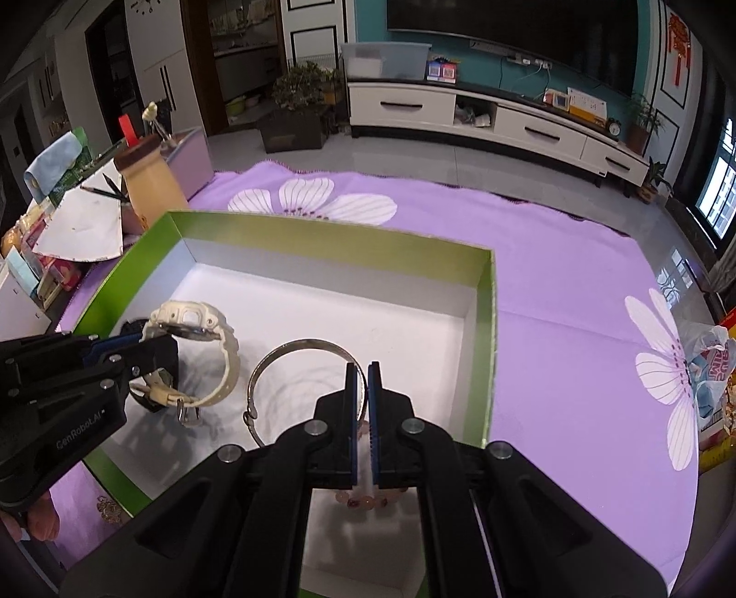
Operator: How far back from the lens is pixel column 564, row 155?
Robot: Maybe 123.4 cm.
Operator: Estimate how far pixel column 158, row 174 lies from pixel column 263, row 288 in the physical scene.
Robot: About 19.8 cm apart.
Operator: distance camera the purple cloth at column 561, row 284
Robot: 23.4 cm, roughly.
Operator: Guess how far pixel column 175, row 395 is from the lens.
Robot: The camera is 12.8 cm from pixel column 175, row 395.
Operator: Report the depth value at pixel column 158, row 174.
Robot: Somewhere near 23.6 cm.
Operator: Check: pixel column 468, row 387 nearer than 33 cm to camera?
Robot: Yep
